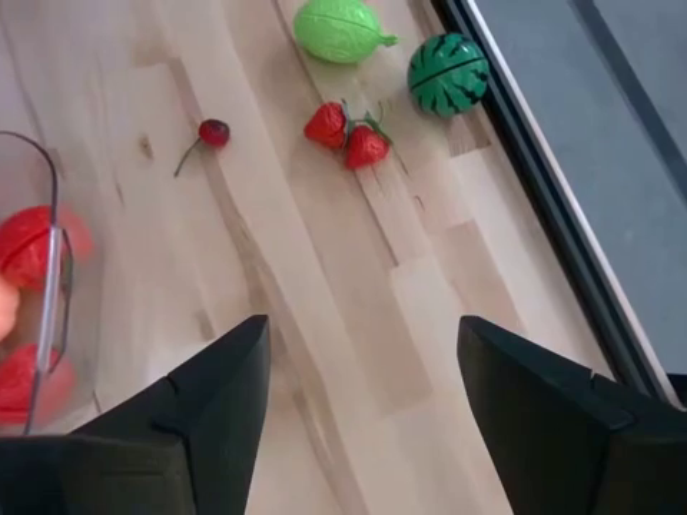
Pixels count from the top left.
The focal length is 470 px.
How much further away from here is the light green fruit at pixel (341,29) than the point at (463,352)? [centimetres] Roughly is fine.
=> It's 25 centimeters farther away.
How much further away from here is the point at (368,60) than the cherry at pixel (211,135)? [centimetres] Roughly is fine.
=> It's 6 centimeters farther away.
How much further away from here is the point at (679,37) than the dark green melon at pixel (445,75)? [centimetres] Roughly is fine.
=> It's 136 centimeters farther away.
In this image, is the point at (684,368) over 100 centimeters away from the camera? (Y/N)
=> Y.
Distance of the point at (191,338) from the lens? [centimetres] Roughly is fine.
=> Somewhere near 32 centimeters.
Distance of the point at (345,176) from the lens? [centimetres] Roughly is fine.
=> The depth is 37 centimeters.
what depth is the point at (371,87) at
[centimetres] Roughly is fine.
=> It's 39 centimeters away.
